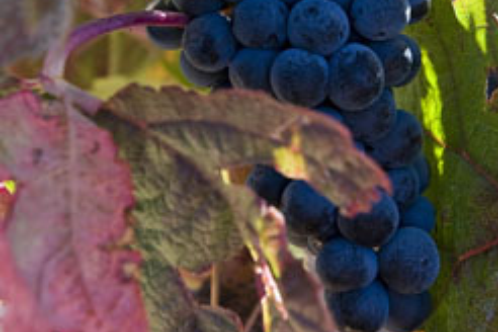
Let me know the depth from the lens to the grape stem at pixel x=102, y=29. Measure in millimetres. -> 383 mm.
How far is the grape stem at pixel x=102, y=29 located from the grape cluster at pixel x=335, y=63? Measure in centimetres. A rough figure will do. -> 5 cm.
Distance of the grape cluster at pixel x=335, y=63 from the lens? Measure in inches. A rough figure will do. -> 15 in.
